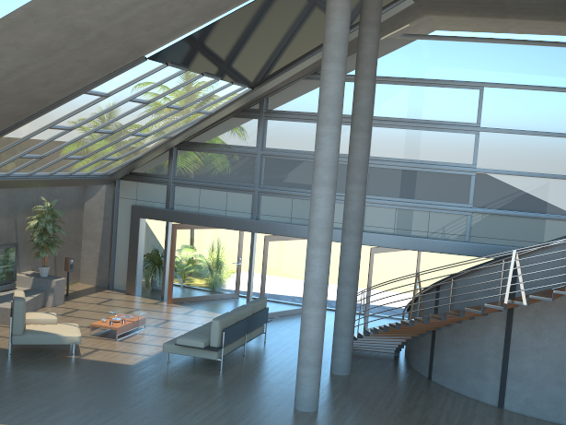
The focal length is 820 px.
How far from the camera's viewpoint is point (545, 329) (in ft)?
42.3

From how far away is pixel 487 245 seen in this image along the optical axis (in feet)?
57.7

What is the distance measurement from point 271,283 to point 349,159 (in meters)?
5.48

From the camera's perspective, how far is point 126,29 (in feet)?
38.0

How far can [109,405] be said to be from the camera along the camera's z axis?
1217 cm

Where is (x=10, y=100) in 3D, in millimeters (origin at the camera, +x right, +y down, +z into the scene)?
(-4133, -1690, 12525)

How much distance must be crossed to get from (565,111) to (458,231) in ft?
11.3

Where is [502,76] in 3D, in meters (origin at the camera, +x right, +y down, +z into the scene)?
(4.76, -2.96, 17.63)

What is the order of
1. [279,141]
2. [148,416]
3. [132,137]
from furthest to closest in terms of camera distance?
[279,141] > [132,137] > [148,416]

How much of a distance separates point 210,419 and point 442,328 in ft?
15.9

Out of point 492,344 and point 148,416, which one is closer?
point 148,416

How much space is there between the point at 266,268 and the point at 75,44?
8.71m

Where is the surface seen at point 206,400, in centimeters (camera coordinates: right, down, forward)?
(-119, 292, 1271)

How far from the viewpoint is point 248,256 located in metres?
29.8

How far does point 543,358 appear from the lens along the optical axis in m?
12.9

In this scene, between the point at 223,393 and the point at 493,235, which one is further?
the point at 493,235

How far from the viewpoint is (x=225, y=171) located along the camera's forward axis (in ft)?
64.8

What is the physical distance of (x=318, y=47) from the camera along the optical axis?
16.6 metres

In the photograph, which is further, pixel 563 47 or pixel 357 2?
pixel 563 47

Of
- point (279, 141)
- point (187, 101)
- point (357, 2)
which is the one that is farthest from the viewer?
point (279, 141)

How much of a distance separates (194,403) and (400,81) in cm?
897

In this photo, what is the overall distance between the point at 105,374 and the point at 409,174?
8148 millimetres

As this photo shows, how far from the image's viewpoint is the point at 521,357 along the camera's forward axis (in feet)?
43.1
